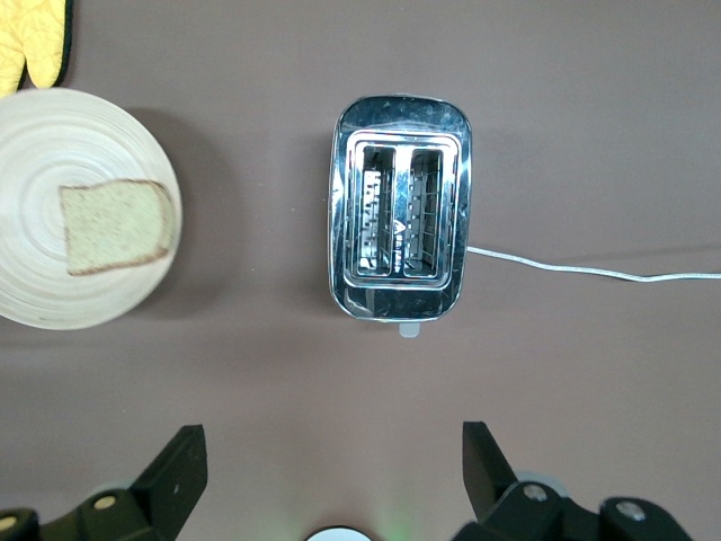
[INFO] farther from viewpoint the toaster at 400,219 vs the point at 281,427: the point at 281,427
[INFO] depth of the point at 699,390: 28.3 inches
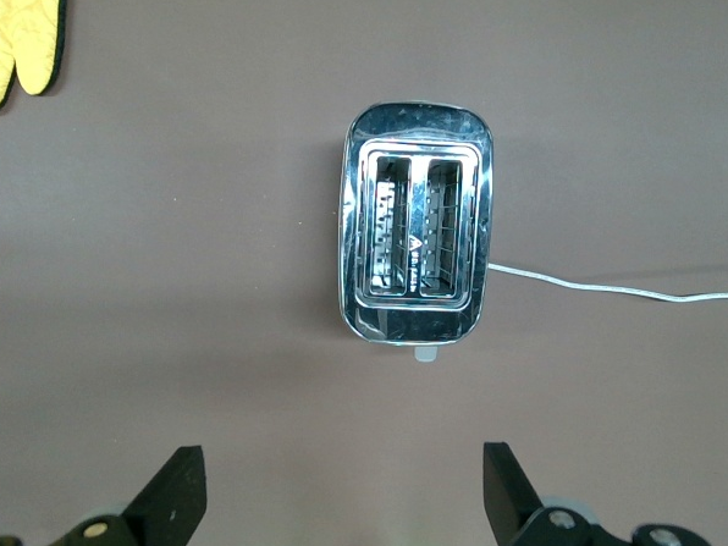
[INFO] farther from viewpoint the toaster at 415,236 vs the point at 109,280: the point at 109,280
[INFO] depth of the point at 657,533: 3.8 inches
